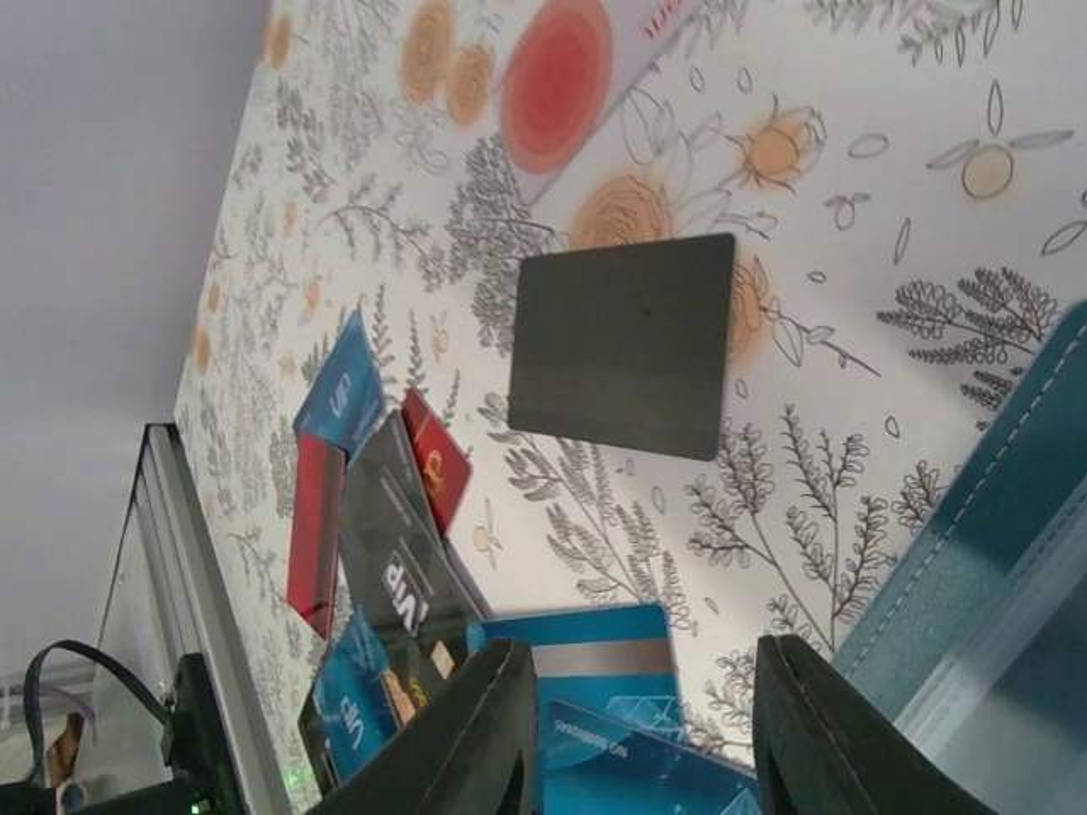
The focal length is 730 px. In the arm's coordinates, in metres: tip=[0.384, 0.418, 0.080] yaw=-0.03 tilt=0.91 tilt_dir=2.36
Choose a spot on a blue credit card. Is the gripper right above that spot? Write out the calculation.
Blue credit card: pixel (619, 771)
Spot straight below the gripper: (885, 617)
Offset right in the picture ≈ -0.075 m
Offset up in the picture ≈ -0.046 m
Picture right, in the arm's axes = (cos(yaw), sin(yaw)) = (cos(-0.03), sin(-0.03)) = (1.000, -0.030)
Picture up, in the arm's axes = (-sin(yaw), cos(yaw)) = (0.030, 1.000)
Move = offset right × picture right + offset up × picture up = -0.075 × (1.000, -0.030) + (-0.046) × (0.030, 1.000) = (-0.076, -0.044) m
Target = tip + move = (0.384, 0.418) + (-0.076, -0.044) = (0.308, 0.374) m
Length of the move = √((-0.076)² + (-0.044)²) = 0.088 m
Lined up (within 0.02 m)? 0.088 ≥ 0.02, so no
